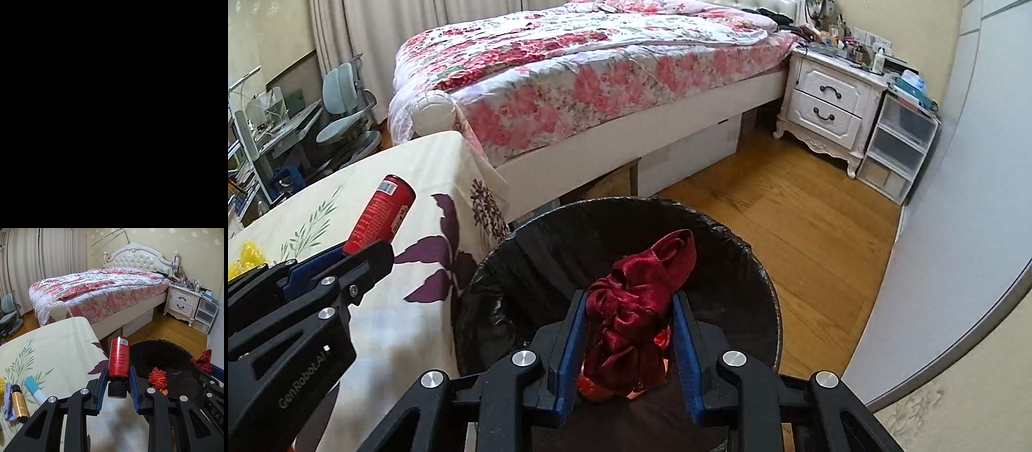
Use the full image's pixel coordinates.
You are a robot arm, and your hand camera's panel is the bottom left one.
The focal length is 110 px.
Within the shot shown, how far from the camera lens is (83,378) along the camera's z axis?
168 mm

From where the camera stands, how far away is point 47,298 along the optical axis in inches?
21.50

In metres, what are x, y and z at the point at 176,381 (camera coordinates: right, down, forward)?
(0.212, 0.136, 0.292)

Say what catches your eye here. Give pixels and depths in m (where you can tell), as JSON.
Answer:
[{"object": "red bottle", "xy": [119, 360], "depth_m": 0.111}, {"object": "table", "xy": [60, 348], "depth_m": 0.223}, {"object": "red-orange foam net", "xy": [157, 378]}, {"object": "black-lined trash bin", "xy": [173, 352], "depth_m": 0.320}]

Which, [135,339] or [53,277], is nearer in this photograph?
[135,339]

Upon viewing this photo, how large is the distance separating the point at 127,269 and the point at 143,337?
112.8cm

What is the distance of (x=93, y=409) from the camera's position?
0.061 metres

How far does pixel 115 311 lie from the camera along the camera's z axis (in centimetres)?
82.3

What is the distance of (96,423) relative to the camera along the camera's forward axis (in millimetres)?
112

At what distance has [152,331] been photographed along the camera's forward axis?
4.318ft

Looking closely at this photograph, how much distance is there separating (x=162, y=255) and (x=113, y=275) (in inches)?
46.43

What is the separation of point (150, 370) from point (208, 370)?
257mm

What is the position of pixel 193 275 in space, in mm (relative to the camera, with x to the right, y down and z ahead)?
(1398, -1171, 1245)

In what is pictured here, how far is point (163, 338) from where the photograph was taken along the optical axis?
3.980 feet

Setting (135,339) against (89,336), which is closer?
(89,336)

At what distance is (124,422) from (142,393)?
0.082 metres

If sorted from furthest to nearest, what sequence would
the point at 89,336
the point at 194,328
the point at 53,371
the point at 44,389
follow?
the point at 194,328 → the point at 89,336 → the point at 53,371 → the point at 44,389

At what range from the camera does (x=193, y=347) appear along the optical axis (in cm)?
106.8
